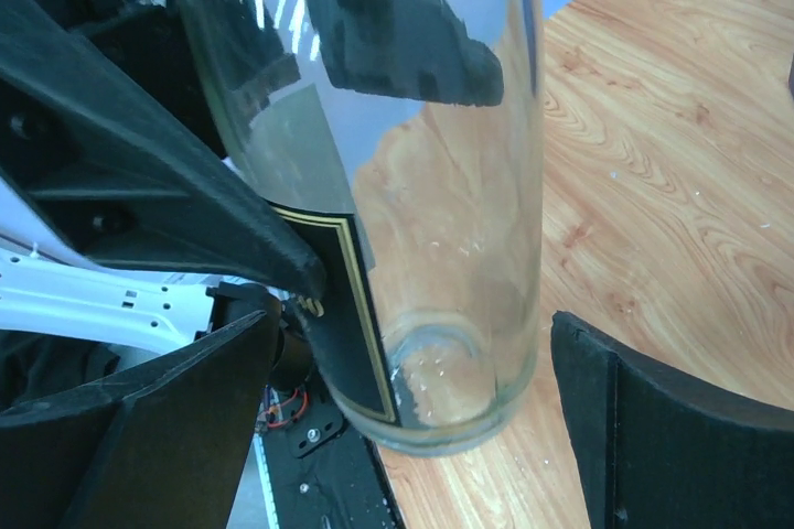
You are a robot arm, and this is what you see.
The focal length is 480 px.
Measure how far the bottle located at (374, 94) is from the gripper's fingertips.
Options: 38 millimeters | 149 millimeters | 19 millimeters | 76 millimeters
76 millimeters
